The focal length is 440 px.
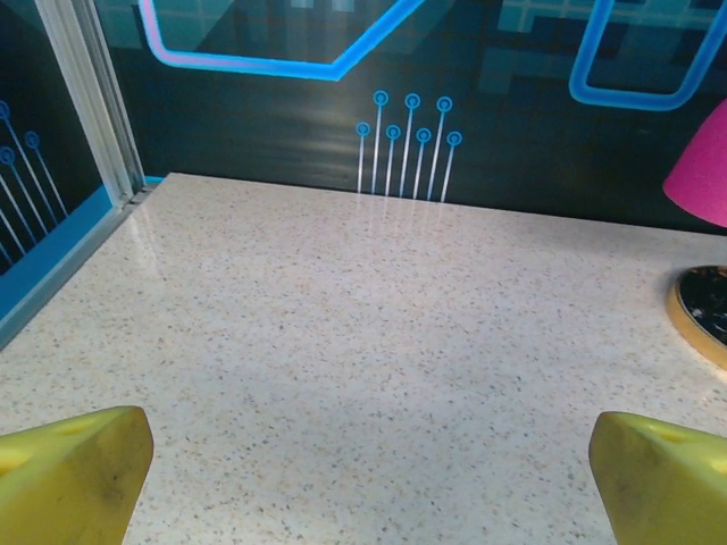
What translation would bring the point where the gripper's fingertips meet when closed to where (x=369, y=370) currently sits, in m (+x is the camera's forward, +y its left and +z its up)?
(0.278, -0.004, -0.049)

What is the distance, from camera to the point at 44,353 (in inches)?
14.38

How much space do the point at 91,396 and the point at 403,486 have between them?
0.805 ft

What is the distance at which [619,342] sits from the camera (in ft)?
1.343

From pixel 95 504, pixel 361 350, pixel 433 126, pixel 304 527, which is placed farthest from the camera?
pixel 433 126

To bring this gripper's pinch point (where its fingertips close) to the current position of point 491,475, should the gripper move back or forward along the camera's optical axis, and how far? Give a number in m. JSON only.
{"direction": "forward", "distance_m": 0.215}

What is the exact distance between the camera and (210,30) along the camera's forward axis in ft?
1.598

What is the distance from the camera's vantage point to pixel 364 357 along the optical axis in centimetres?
38.2

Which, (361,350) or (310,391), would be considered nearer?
(310,391)

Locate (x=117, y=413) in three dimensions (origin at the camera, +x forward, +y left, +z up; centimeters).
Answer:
(8.5, 4.8, -2.7)

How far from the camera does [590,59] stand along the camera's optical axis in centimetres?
46.0

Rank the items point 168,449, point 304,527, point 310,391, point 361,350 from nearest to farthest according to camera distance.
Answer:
point 304,527 < point 168,449 < point 310,391 < point 361,350

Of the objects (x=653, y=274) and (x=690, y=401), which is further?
(x=653, y=274)

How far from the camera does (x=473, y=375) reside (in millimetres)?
373

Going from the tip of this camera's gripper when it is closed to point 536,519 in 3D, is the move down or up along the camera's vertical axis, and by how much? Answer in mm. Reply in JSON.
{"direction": "down", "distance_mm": 129}

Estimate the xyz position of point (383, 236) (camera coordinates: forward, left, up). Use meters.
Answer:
(0.515, -0.023, 0.041)

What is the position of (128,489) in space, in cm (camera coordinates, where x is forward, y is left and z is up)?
(8.8, 4.7, -4.4)

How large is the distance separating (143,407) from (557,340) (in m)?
0.357

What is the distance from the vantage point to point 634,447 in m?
0.079

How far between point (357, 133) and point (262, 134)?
0.121 m

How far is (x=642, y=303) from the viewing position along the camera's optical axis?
0.452m

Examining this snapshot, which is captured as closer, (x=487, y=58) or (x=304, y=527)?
(x=304, y=527)

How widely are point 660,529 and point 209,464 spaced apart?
0.293 meters

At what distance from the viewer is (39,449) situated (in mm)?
72

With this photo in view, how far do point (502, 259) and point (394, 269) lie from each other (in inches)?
4.94

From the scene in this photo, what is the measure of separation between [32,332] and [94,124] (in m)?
0.277

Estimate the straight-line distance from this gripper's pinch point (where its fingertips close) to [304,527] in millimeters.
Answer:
227
